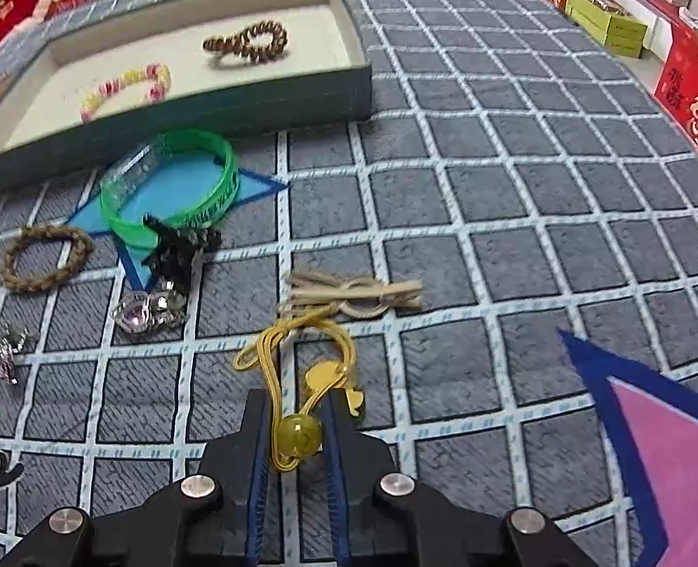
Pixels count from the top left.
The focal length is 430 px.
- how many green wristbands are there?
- There is one green wristband.
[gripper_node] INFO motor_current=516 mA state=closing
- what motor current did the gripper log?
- 516 mA
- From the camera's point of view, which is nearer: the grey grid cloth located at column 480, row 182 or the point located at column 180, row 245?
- I'd say the point located at column 180, row 245.
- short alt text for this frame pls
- Gripper over hair ties and trinkets on checked cloth
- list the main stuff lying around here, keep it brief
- bracelets, yellow cord with bead, beige clip, shallow tray, star shapes
